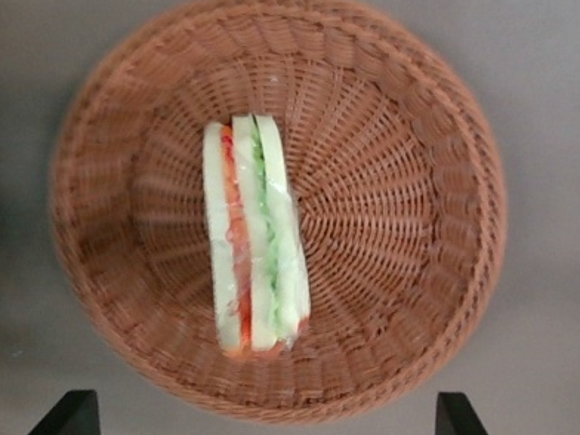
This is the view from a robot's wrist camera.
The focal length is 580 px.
hand-frame displacement to the sandwich ... 2.1 cm to the left, 1.2 cm up, 17.5 cm forward
left-right and up-down from the gripper axis to the basket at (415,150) ... 8.2 cm to the right, 5.9 cm up
forward fingertip travel left to the basket ... 24.0 cm
